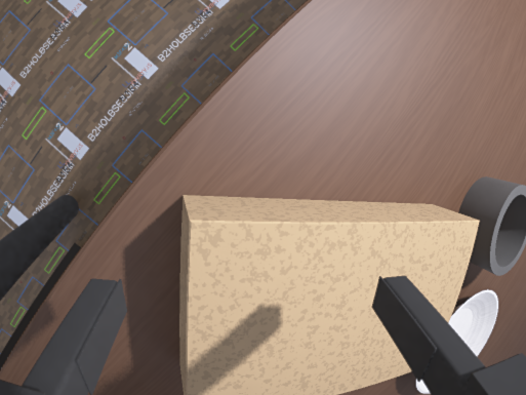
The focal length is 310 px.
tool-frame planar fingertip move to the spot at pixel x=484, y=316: right by 321 mm / down by 169 mm
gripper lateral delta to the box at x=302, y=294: right by 31 mm
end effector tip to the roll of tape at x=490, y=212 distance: 253 mm
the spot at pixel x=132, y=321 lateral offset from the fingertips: left by 81 mm
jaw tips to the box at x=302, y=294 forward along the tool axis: 44 mm
